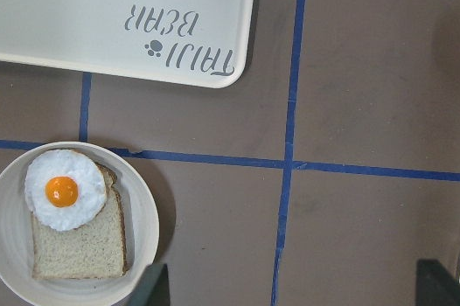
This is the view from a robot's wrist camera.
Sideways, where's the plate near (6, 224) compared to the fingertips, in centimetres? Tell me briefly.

It's 30.8 cm left.

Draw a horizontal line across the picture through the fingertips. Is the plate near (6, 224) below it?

No.

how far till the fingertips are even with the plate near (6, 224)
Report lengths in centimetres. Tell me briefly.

Roughly 30.3 cm.

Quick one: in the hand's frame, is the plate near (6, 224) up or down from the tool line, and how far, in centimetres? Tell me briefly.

The gripper should go 8.7 cm down.

